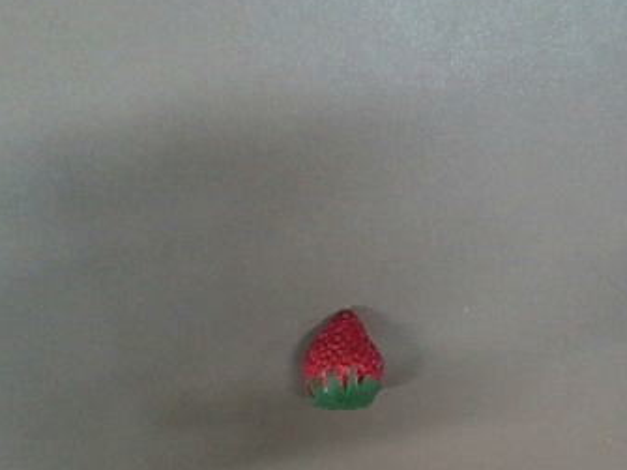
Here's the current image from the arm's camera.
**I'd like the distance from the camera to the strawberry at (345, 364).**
0.293 metres

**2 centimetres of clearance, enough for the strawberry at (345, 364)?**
No

